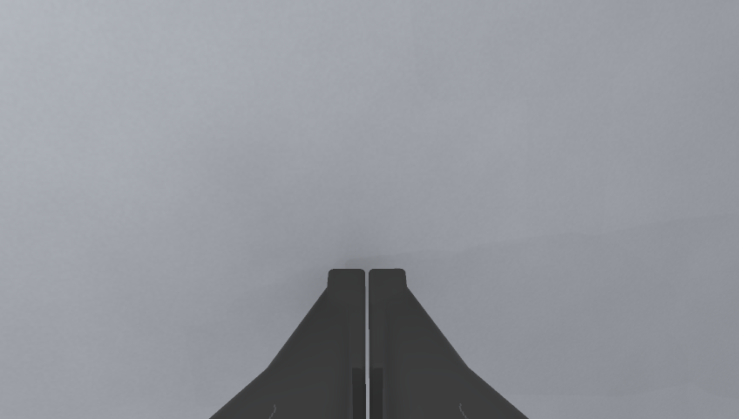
dist the surface at x=189, y=251 to the surface at x=545, y=135	0.071 m.
the surface at x=385, y=153 depth estimate	0.118 m.
the surface at x=545, y=135 or the surface at x=681, y=326 in front	The surface at x=545, y=135.
